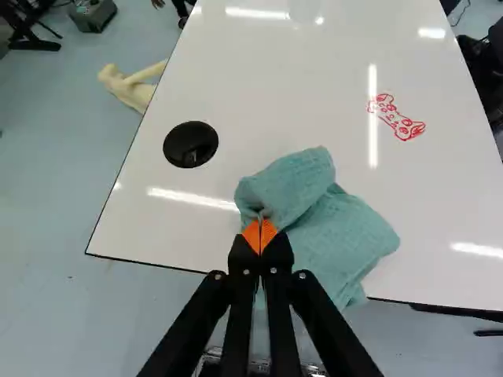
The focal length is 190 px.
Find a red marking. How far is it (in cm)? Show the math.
Pixel: (411, 129)
Edges: (374, 99), (417, 136)
Span in the image = √((417 - 374)² + (136 - 99)²) = 57 px
True span ≈ 9.5 cm
Distance = focal length × true span / span in the image = 190 × 9.5 / 57 = 31.7 cm
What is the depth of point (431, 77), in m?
0.346
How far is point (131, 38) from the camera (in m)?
1.540
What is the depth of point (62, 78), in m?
1.406
